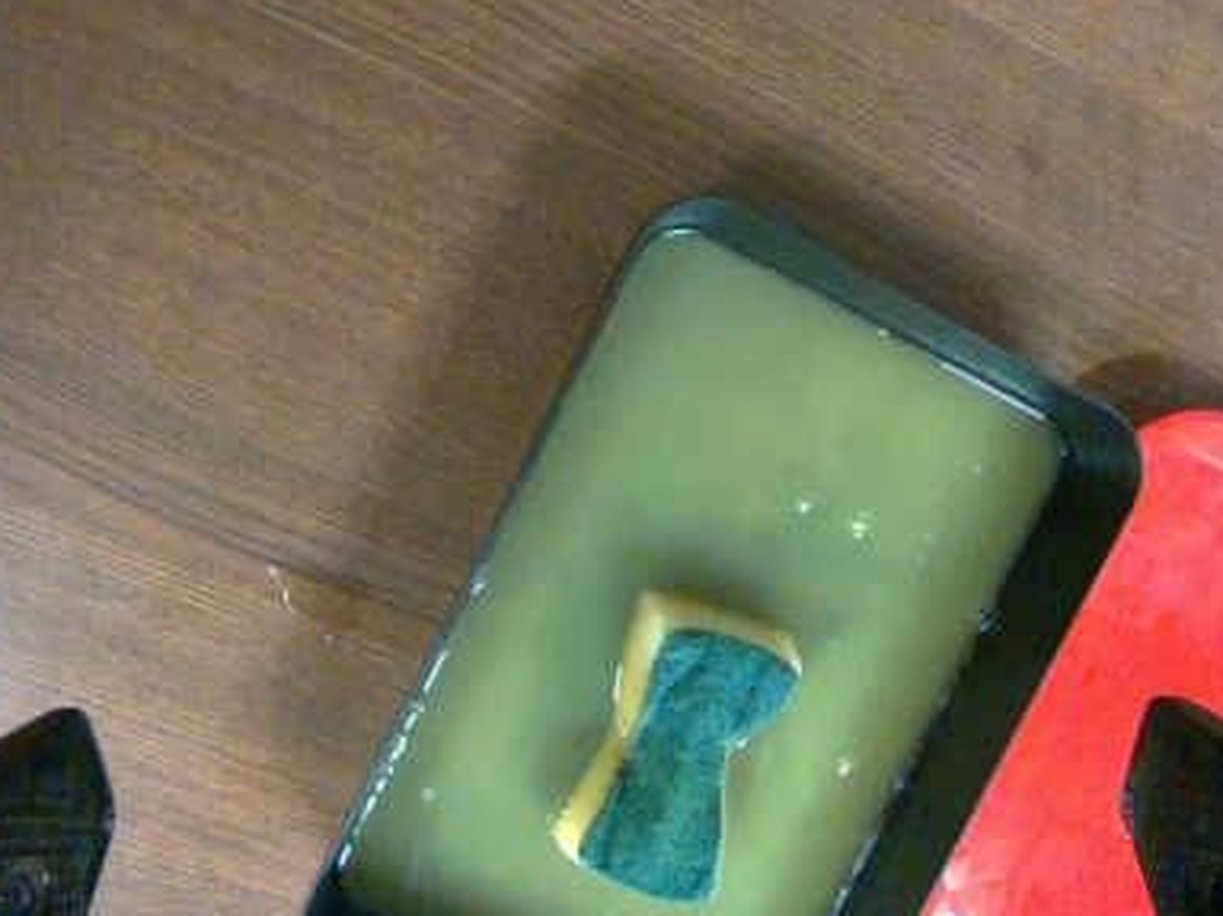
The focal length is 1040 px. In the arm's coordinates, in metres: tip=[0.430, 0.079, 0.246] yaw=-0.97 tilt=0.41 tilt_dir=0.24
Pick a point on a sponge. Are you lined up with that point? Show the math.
Sponge: pixel (684, 754)
Where the gripper would land: (509, 440)
Gap right in the image ≈ 0.055 m
Gap up in the image ≈ -0.101 m
Image right, in the arm's axes = (cos(yaw), sin(yaw)) = (cos(-0.97), sin(-0.97)) = (0.565, -0.825)
Image up, in the arm's axes = (-sin(yaw), cos(yaw)) = (0.825, 0.565)
Move = gap right · image right + gap up · image up = 0.055 · (0.565, -0.825) + (-0.101) · (0.825, 0.565) = (-0.052, -0.102) m
Goal = tip + move = (0.430, 0.079) + (-0.052, -0.102) = (0.378, -0.023) m
Length of the move = √((-0.052)² + (-0.102)²) = 0.114 m
Lined up (within 0.02 m)? 0.114 ≥ 0.02, so no
